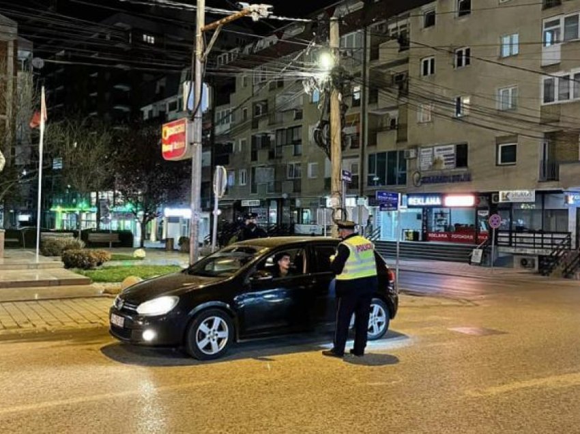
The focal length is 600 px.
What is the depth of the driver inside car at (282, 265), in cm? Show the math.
Edge pixels: (282, 253), (282, 277)
Actual size ≈ 32.8 cm
Size in pixels = 277 - 253 = 24 px
Distance from the camera = focal length · actual size / size in pixels = 600 · 32.8 / 24 = 820.0 cm
